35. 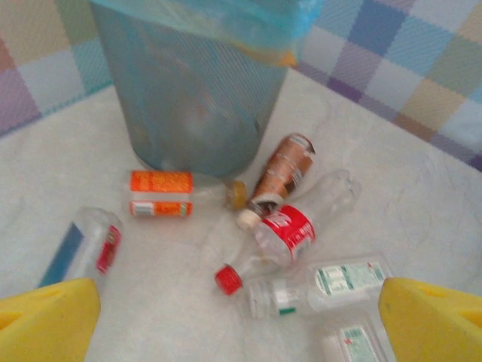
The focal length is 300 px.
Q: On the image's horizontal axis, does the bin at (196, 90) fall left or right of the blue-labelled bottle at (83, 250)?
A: right
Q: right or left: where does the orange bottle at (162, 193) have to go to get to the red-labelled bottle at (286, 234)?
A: right
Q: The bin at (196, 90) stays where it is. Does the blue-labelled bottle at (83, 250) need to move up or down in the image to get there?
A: up
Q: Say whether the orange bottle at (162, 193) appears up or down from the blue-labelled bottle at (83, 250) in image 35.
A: up
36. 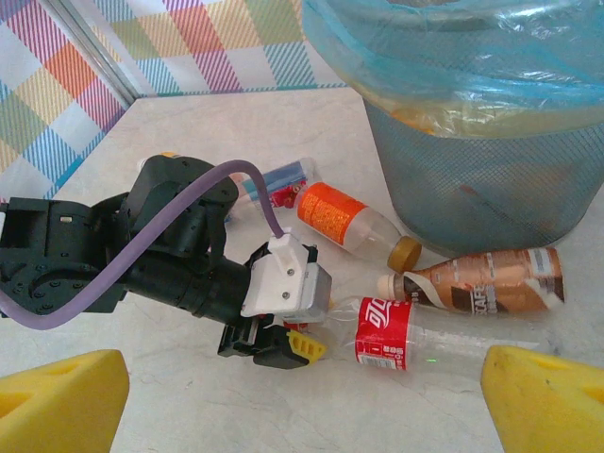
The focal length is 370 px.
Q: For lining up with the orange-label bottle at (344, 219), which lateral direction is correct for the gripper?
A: right
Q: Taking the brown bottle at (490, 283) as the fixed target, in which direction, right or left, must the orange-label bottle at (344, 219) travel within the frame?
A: right
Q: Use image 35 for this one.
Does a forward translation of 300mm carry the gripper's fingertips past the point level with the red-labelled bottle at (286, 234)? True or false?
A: true
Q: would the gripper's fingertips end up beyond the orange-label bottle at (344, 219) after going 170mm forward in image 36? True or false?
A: false
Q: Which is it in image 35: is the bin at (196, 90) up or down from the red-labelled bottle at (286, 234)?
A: up
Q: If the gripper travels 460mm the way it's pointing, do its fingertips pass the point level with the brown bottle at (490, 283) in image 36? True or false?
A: true
